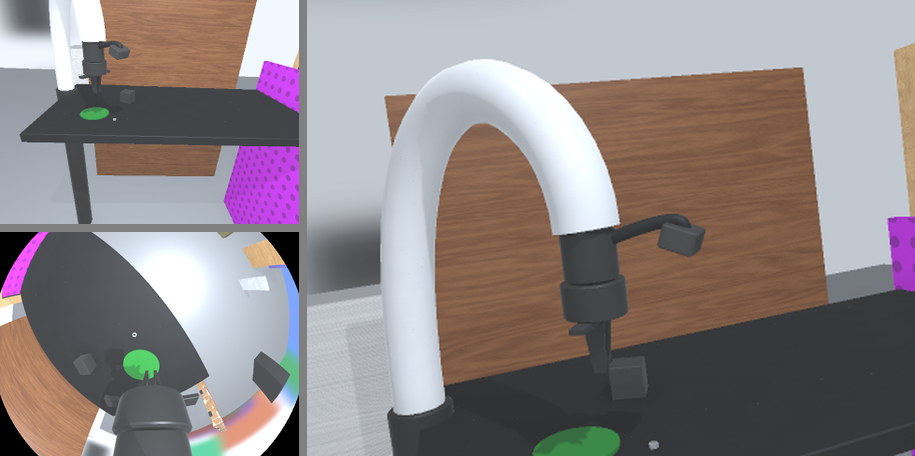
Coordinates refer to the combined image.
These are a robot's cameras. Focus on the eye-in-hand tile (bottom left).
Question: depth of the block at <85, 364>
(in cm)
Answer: 22 cm

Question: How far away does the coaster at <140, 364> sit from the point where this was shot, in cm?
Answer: 26 cm

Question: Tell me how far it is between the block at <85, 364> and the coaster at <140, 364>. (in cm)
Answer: 15 cm

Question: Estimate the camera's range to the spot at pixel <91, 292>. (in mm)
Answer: 191 mm

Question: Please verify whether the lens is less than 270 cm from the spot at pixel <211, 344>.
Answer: yes

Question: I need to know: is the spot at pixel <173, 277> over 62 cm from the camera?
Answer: yes

